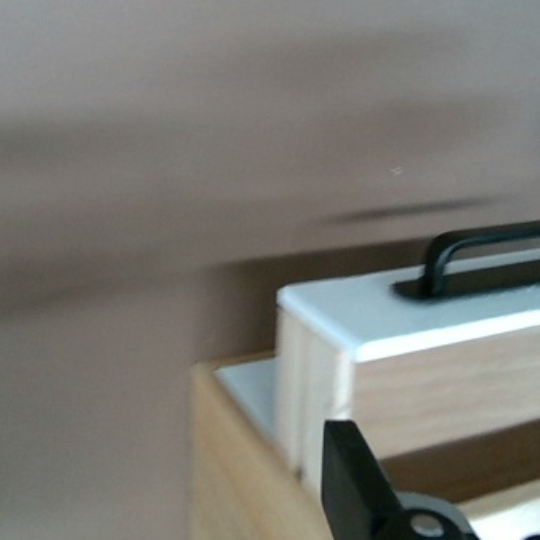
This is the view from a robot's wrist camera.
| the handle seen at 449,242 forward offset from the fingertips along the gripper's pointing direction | 0.20 m. |
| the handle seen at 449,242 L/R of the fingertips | Right. |
